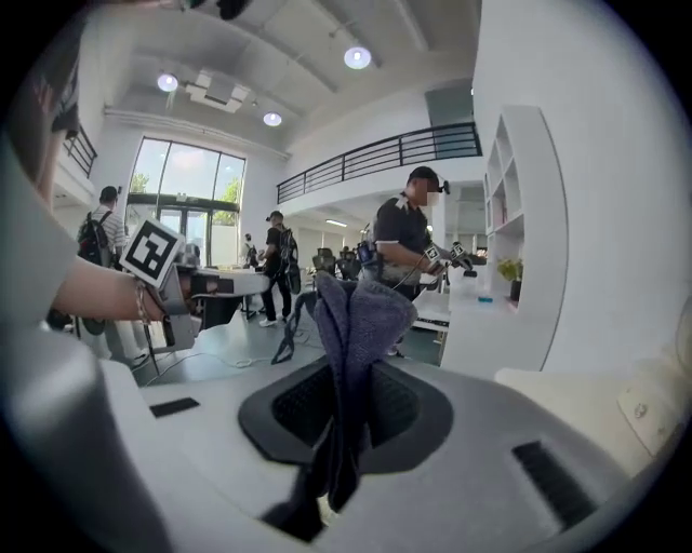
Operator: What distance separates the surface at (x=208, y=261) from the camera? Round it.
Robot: Roughly 4.16m.
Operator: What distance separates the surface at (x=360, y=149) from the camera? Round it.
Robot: Roughly 3.48m.
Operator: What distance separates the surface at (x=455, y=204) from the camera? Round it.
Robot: Roughly 3.43m.
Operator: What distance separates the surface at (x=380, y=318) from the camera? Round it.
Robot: Roughly 0.10m.
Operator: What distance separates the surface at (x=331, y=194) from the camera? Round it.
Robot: Roughly 4.01m.
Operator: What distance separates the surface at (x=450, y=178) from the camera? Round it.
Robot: Roughly 2.38m.
